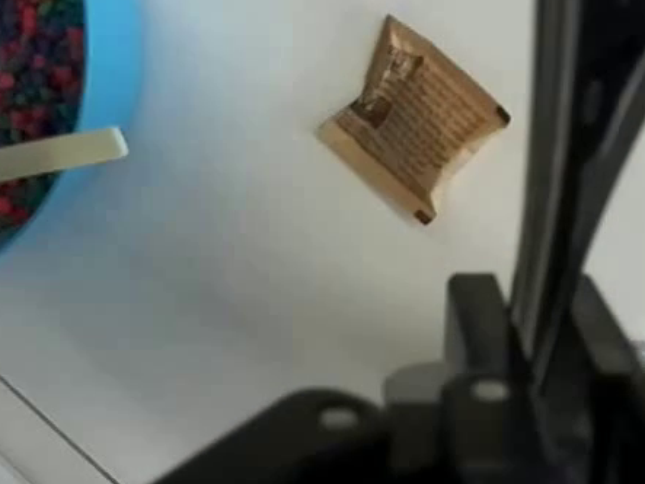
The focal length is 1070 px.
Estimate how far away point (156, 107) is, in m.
0.423
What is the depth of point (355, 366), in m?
0.396
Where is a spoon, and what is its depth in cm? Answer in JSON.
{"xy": [86, 147], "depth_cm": 34.1}
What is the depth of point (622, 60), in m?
0.128
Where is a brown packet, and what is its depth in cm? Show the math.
Position in the image: (422, 118)
Edges: (364, 178), (454, 62)
Size in pixels = √((454 - 364)² + (178 - 62)²) = 147 px
Physical size ≈ 5.1 cm
Distance = focal length × physical size / size in pixels = 1070 × 5.1 / 147 = 37.1 cm
